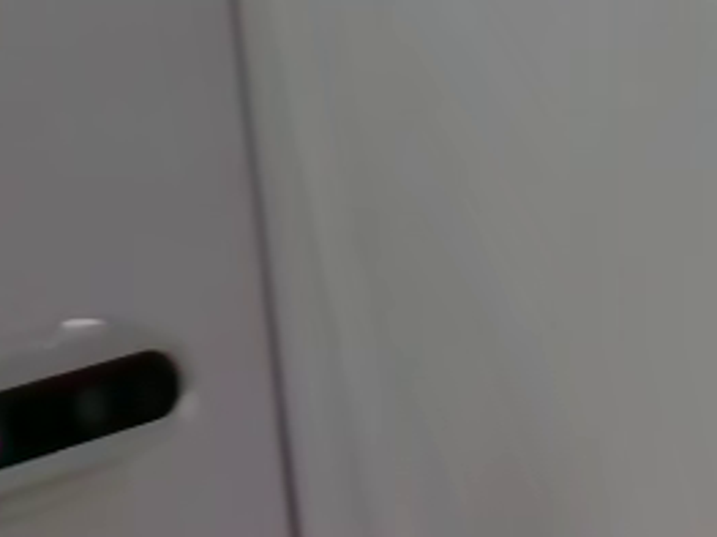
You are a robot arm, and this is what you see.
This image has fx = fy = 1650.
Is the surface at (x=568, y=366) more remote from the camera than the surface at (x=74, y=9)? Yes or no? -> no
distance from the surface at (x=494, y=325) to the surface at (x=273, y=181)? Round it. -> Looks like 0.27 m.
Depth-wise, which is further back, the surface at (x=494, y=325) or the surface at (x=273, y=181)? -> the surface at (x=273, y=181)
Work out how far the surface at (x=58, y=282) is from the camera's viewpoint. Round it. -> It's roughly 1.12 m from the lens.
Camera distance of the surface at (x=164, y=110)? Round it. -> It's roughly 1.14 m from the lens.
What's the z-distance of the surface at (x=197, y=254) from the camera? Round it. -> Its depth is about 1.15 m.
